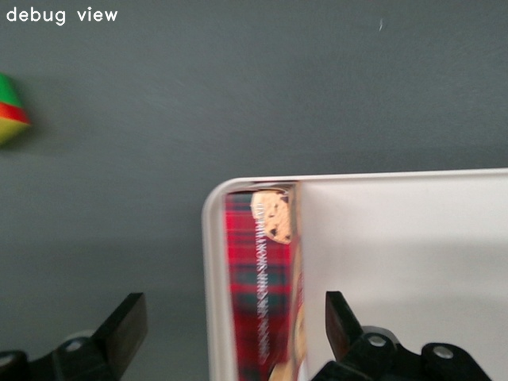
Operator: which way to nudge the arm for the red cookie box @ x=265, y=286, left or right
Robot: right
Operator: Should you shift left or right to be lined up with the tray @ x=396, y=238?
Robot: right
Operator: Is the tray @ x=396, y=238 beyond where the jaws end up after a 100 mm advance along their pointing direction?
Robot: no
